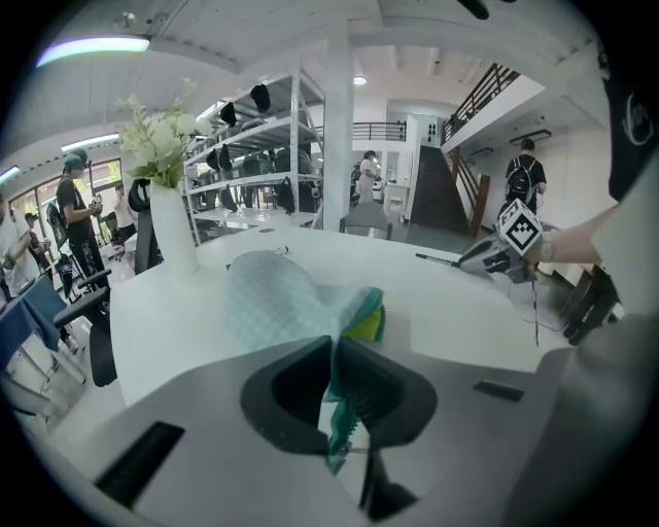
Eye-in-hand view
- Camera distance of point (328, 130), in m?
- Close to 1.192m.
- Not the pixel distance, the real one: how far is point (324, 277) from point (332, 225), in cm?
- That's roughly 137.6cm.
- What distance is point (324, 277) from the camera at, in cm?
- Roughly 27.9cm from the viewpoint.
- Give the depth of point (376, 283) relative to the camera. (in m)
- That's 0.266m.
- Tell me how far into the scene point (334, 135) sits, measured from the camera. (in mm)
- Estimated at 1206mm.
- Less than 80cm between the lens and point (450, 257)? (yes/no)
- Yes
